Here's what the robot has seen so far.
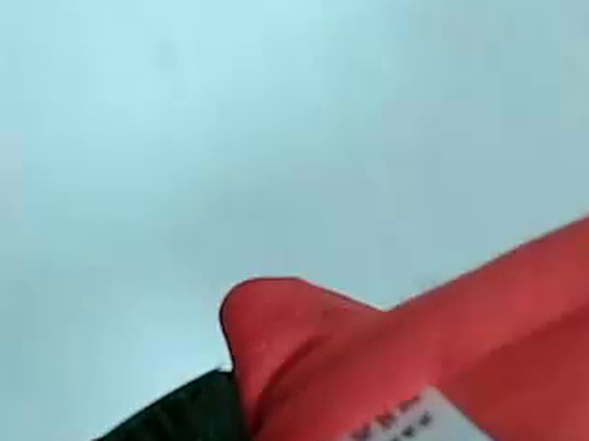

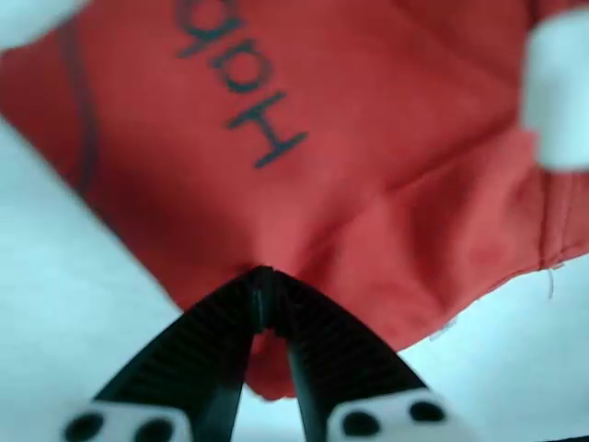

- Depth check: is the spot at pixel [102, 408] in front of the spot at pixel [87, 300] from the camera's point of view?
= yes
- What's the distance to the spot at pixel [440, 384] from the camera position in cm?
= 22.0
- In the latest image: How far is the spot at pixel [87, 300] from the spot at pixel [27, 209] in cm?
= 4.7
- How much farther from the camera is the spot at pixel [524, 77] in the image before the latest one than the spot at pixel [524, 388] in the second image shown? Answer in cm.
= 12.8
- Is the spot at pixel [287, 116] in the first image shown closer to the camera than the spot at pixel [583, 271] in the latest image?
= no
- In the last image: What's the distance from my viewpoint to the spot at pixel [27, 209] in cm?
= 15.3
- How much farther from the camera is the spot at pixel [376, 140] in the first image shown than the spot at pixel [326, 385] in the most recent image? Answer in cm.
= 28.2
